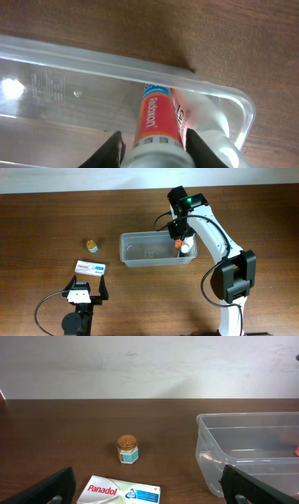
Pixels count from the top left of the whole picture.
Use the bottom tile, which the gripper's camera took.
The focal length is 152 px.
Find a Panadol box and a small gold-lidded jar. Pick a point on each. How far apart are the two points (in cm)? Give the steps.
Panadol box: pixel (124, 490), depth ≈ 23.9 cm
Small gold-lidded jar: pixel (127, 448), depth ≈ 30.1 cm
Difference across the image ≈ 5.5 cm
Depth difference = 30.1 − 23.9 = 6.2 cm
Distance = √(difference across the image² + depth difference²) = √(5.5² + 6.2²) = 8.3 cm
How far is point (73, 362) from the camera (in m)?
0.554
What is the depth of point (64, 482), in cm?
8.4
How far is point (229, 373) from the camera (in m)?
0.589
